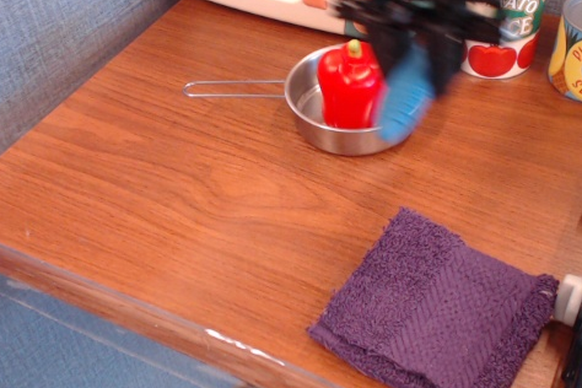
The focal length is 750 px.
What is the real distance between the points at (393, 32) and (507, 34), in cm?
6.4
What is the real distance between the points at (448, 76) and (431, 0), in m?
0.04
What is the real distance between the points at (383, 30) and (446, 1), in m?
0.04
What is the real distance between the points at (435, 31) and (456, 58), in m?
0.02
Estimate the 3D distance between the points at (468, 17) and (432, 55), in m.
0.03
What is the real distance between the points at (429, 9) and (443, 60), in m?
0.03
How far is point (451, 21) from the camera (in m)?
0.36
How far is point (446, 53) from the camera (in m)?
0.37
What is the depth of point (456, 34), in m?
0.36
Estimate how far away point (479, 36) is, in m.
0.36
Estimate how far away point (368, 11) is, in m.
0.38
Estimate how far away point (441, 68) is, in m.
0.38
